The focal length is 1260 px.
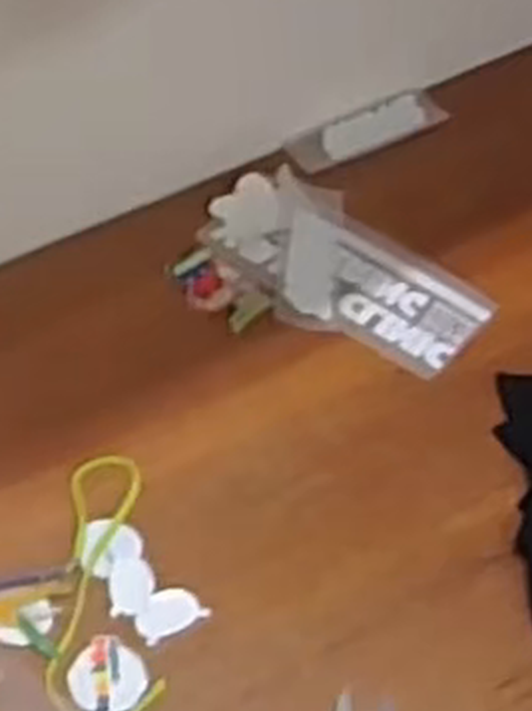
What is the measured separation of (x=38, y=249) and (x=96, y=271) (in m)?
0.080

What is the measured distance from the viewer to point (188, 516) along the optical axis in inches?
41.16

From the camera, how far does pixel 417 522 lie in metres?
1.081

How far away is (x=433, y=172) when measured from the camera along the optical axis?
1456 mm

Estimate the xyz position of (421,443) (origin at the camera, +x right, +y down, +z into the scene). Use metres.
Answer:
(0.138, 0.079, 1.142)

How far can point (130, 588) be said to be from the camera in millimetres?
993

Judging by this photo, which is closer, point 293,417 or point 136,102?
point 293,417

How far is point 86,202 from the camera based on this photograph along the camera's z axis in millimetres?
1308

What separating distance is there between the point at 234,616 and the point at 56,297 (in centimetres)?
38.2

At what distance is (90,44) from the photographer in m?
1.254

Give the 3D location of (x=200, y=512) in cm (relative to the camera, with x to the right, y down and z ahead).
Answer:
(-5.5, 13.2, 105.1)

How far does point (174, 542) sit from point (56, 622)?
0.121m

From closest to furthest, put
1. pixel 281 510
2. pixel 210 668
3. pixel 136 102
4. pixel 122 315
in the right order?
pixel 210 668
pixel 281 510
pixel 122 315
pixel 136 102

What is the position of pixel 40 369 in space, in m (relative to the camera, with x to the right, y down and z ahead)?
(-0.203, 0.012, 1.131)

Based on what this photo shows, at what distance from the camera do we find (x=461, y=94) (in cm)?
153.3

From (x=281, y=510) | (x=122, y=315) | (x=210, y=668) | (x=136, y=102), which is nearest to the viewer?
(x=210, y=668)

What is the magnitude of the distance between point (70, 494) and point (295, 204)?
44.1cm

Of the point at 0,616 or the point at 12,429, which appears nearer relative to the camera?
the point at 0,616

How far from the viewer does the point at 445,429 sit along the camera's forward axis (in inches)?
45.56

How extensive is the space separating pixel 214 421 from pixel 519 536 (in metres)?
0.279

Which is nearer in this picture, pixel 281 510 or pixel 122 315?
pixel 281 510

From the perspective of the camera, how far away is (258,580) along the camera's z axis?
1.018 m

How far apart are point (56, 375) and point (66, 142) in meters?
0.269
